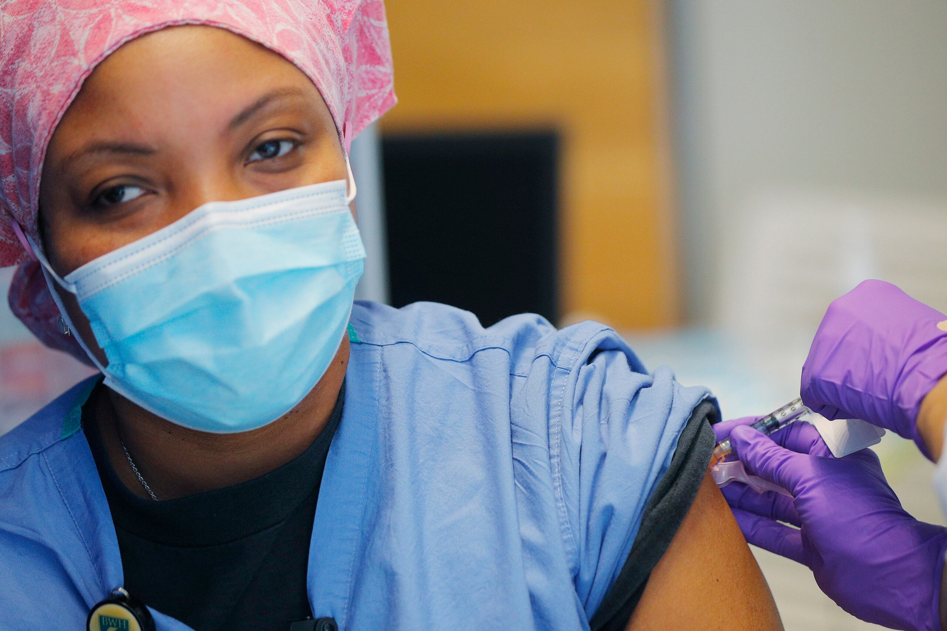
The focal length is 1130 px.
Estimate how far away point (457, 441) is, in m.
0.601
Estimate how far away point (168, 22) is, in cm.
54.9
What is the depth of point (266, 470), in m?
0.601
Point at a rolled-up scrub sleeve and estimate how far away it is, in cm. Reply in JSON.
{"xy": [622, 470], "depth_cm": 56.4}
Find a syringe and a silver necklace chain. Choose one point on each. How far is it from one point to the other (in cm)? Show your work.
Syringe: at (764, 426), depth ≈ 62.6 cm
Silver necklace chain: at (137, 472), depth ≈ 63.4 cm
Offset in the image plane ≈ 35.0 cm
Depth offset = 63.4 - 62.6 = 0.8 cm
Distance = sqrt(offset in the image plane^2 + depth offset^2) = sqrt(35.0^2 + 0.8^2) = 35.0 cm
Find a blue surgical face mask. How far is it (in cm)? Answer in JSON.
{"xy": [226, 307], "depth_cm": 54.0}
